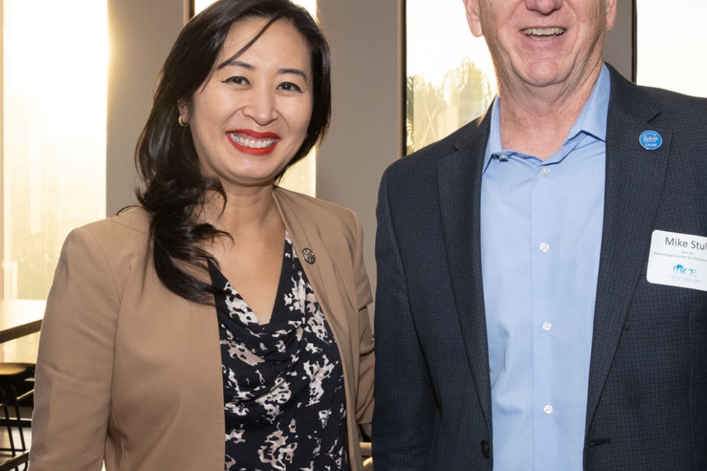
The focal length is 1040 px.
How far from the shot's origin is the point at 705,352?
5.03 ft

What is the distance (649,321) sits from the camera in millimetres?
1523

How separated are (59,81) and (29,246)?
54.4 inches

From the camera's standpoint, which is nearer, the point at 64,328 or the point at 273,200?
the point at 64,328

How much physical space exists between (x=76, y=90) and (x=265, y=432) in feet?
23.4

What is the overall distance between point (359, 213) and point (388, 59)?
1.16 m

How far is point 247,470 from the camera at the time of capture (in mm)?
1635

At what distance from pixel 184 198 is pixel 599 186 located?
2.28 feet

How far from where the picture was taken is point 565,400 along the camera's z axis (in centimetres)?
157

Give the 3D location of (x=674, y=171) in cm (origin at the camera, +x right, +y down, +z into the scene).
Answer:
(48, -9, 157)

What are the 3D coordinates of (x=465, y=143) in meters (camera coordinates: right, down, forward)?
(0.19, -0.16, 1.77)

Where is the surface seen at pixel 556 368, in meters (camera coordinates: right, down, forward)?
(0.30, 0.20, 1.58)

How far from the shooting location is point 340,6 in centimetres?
774

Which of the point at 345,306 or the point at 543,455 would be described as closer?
the point at 543,455

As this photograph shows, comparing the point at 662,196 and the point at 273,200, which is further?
the point at 273,200

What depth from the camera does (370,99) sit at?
773 cm

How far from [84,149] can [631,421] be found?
7.33m

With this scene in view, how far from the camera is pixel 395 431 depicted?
5.77 ft

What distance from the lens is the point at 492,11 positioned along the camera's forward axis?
66.0 inches

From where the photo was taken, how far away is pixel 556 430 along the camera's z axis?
1.57 meters

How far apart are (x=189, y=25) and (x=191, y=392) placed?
62cm
